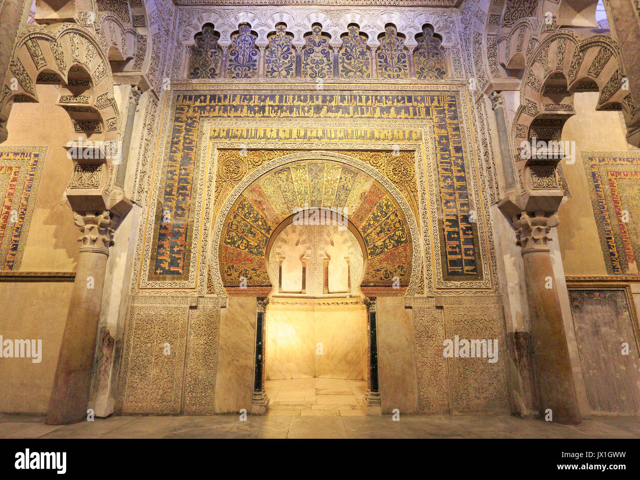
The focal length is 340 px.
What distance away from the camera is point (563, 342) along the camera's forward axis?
3.75m

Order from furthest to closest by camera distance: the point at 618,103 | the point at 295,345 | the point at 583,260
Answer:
the point at 295,345
the point at 583,260
the point at 618,103

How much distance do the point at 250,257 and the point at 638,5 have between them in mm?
4137

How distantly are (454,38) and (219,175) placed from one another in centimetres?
424

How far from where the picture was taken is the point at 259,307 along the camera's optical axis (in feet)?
14.1

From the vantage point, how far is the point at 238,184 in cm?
467

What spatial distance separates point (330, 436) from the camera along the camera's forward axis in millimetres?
3183

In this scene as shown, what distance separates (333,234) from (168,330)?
4.35 metres

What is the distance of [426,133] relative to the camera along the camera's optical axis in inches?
194

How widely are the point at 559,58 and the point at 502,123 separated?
1.13 m

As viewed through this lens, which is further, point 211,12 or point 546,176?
point 211,12

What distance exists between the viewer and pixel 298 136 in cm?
489

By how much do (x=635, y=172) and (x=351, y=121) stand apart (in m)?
4.08

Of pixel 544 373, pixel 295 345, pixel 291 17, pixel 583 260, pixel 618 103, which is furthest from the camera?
pixel 295 345

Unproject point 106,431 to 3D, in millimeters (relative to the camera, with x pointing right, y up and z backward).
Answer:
(-2024, -1821, -3220)

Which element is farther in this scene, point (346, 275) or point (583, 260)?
point (346, 275)

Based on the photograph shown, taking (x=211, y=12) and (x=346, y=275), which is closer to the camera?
(x=211, y=12)

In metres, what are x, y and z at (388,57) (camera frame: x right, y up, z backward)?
(1.08, 2.87, -5.35)

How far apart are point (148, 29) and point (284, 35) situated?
1.99 m

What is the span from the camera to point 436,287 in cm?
432

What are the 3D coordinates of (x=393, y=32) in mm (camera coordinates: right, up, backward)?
(1185, 3348, -5495)

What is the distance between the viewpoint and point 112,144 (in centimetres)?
411

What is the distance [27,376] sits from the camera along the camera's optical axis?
4054 millimetres
